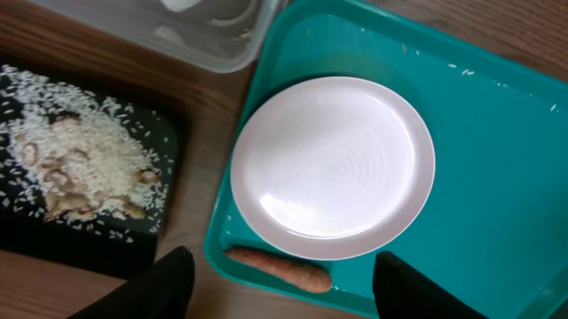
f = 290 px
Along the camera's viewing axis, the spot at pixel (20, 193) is 29.5 centimetres out.
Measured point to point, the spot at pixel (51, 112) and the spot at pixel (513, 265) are 50.9 centimetres apart.
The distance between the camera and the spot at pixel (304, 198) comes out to 29.0 centimetres.
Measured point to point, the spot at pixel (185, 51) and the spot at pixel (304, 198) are 17.3 centimetres apart.
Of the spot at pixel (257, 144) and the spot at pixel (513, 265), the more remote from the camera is the spot at pixel (513, 265).
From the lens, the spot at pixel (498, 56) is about 23.0 centimetres away.
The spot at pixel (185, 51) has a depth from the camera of 24.3 centimetres.
